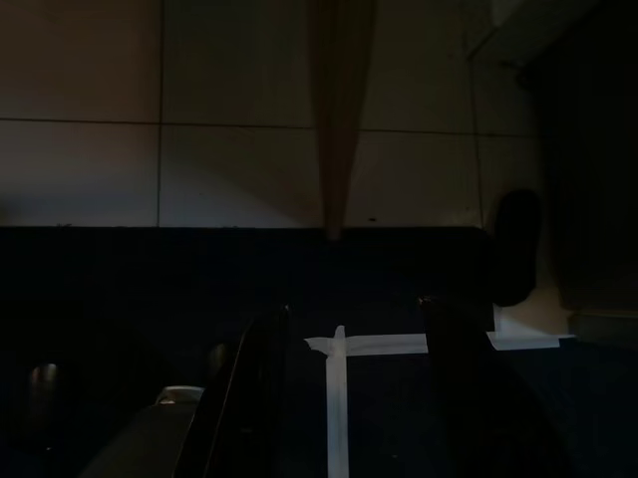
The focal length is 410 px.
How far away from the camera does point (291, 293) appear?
602mm

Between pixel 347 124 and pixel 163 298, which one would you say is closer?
pixel 347 124

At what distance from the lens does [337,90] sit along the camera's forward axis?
0.905ft

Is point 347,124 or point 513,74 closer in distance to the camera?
point 347,124

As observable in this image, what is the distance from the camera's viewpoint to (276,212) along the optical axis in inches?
24.47

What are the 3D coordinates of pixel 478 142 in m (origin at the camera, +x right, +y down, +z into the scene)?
(0.269, -0.162, 0.686)

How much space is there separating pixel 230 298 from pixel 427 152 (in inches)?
15.51

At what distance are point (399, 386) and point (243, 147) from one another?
0.440m

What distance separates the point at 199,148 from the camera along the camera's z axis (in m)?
0.625

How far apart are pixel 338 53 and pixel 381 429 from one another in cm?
53.5

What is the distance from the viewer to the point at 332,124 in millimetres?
317

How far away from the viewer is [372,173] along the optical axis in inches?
25.55

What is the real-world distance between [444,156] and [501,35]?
20.9 cm

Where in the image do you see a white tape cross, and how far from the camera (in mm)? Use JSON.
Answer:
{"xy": [339, 349], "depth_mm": 599}

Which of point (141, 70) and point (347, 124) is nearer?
point (347, 124)

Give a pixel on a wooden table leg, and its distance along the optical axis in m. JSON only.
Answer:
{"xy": [339, 110], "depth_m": 0.295}

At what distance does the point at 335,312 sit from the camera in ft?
1.991

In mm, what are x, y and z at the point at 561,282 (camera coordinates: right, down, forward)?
(403, 76, 671)

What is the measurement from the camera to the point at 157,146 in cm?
61.6
